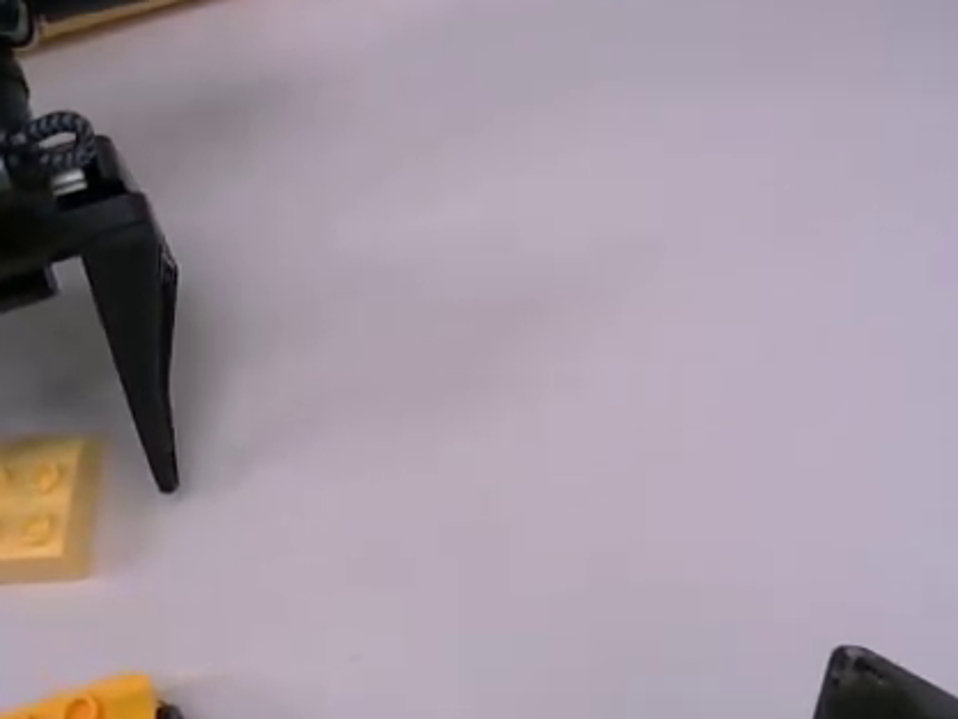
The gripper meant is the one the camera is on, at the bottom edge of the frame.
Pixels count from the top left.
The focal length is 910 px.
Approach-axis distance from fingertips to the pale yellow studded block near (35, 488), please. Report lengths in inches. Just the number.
6.0
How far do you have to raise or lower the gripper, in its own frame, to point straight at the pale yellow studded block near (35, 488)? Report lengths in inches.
down: 2.9
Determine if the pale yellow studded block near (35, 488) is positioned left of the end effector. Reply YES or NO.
YES.
